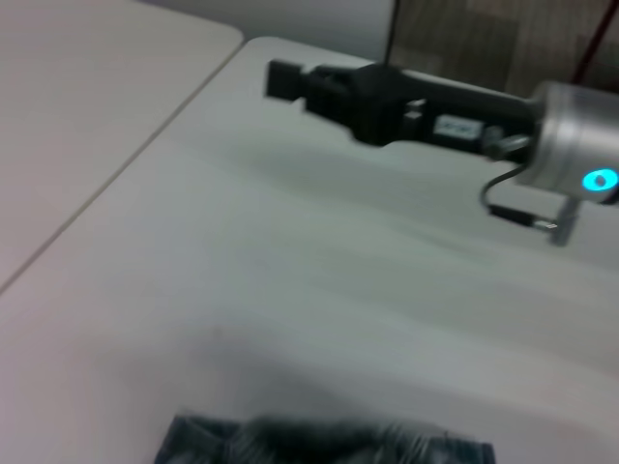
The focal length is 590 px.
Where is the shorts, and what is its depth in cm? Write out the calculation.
Location: (319, 440)
Edge pixels: (164, 439), (467, 439)
Size in the image = 467 - 164 = 303 px
Actual size ≈ 17.3 cm
Depth = focal length * actual size / size in the image = 590 * 17.3 / 303 = 33.7 cm
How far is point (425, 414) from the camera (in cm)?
35.6
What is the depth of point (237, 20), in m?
0.711
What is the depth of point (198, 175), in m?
0.492
